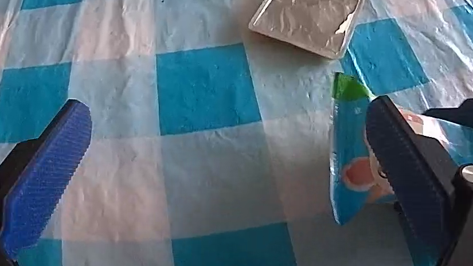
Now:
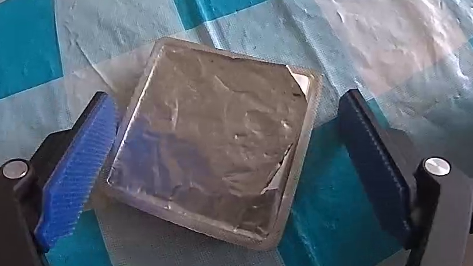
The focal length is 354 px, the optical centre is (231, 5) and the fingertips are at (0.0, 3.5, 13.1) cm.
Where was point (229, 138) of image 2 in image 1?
[324, 9]
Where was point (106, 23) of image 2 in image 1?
out of view
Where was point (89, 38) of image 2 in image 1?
out of view
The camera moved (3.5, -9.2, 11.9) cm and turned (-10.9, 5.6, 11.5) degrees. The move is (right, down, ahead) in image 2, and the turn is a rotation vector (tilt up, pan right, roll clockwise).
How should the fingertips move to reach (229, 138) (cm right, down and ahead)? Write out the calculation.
Same point in image 1: (324, 9)
Lens distortion: small
Corrected for the turn = (324, 9) rotated by (10.9, -5.6, -11.5) degrees = (282, -73)
Shift in y = -73 - 138 = -211 px
Pixels from centre = -73 - 5 = -78 px
Depth = (focal length * move down - pixels from centre * move ahead) / shift = (354 * (-9.2) - (-78) * 11.9) / (-211) = (-3256.8 - (-928.2)) / (-211) = -2328.6 / (-211) = 11.0 cm
Right of the camera ~ -0.1 cm
Down from the camera ~ 4.4 cm
Offset = (right, down, depth) - fingertips = (-0.1, 4.4, 11.0) - (0.0, 3.5, 13.1) = (-0.1, 0.9, -2.1) cm
Between the fingers? yes
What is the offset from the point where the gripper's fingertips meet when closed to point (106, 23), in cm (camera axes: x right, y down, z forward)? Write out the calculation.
Same point in image 1: out of view, so can't triangulate
Estimated depth ~ 14.8 cm
Right of the camera ~ -5.5 cm
Down from the camera ~ 0.8 cm
Offset = (right, down, depth) - fingertips = (-5.5, 0.8, 14.8) - (0.0, 3.5, 13.1) = (-5.5, -2.7, 1.7) cm
Between the fingers? no
